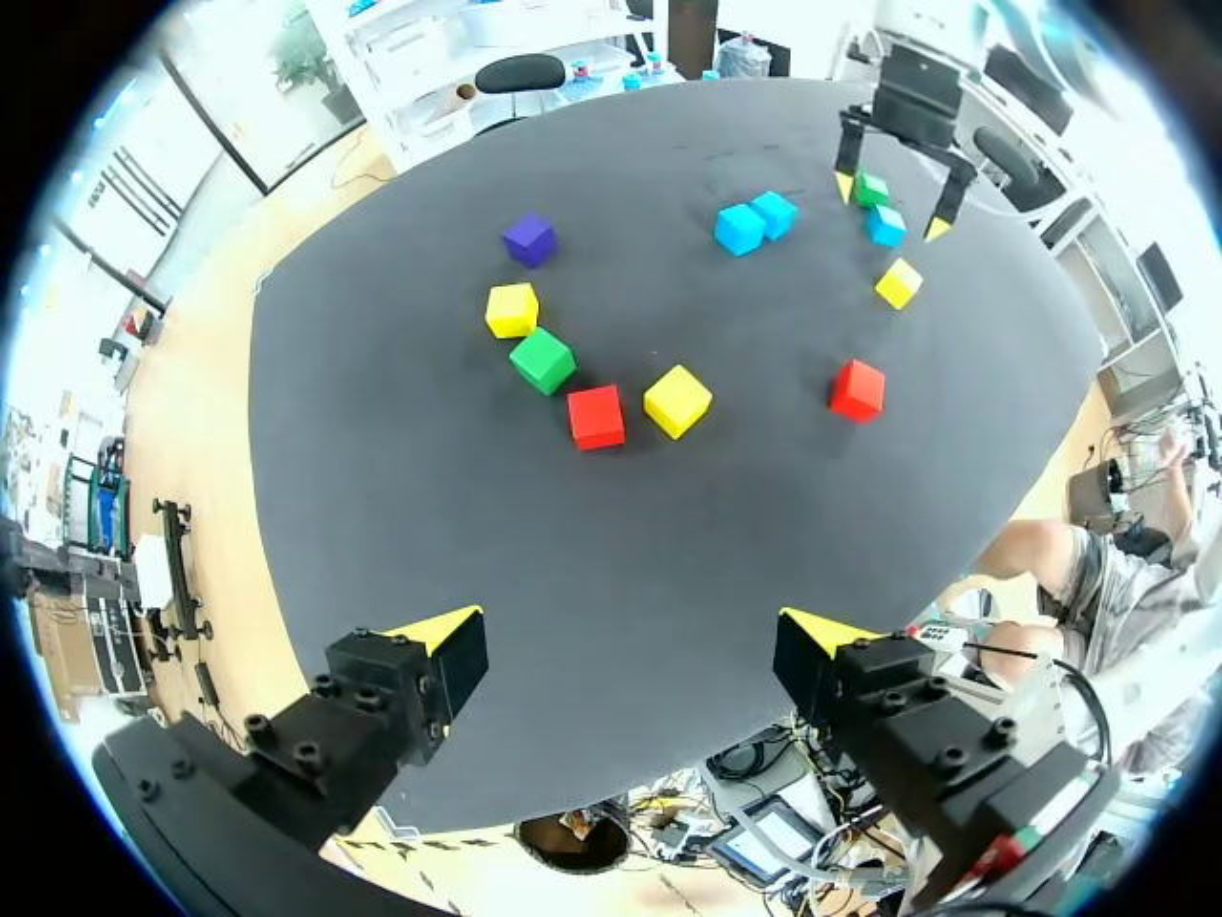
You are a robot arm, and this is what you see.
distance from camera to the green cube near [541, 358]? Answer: 0.250 m.
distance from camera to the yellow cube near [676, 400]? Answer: 0.240 m.
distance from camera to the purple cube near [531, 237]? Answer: 0.276 m.
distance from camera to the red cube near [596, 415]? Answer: 0.240 m.
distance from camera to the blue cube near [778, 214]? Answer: 0.278 m.
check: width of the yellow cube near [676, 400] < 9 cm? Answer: Yes.
